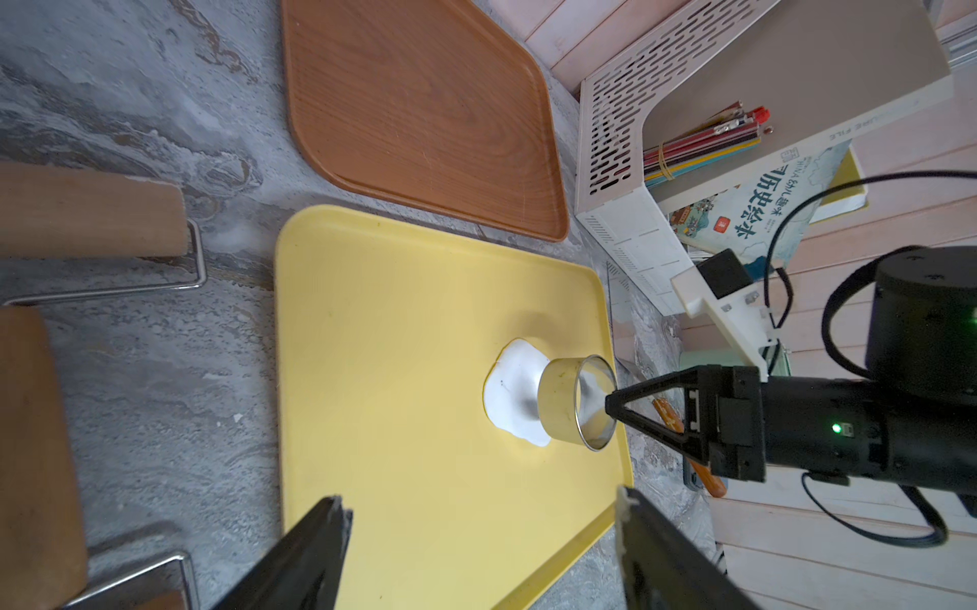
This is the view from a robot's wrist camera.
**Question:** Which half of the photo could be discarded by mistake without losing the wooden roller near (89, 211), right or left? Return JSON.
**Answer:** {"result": "right"}

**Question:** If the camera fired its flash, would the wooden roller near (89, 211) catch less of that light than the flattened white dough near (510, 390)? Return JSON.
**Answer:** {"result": "no"}

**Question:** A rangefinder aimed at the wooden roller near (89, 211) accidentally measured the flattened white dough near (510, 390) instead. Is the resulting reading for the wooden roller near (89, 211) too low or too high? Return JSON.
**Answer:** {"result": "too high"}

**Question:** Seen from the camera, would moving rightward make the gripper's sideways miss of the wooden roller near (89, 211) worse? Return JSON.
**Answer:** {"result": "yes"}

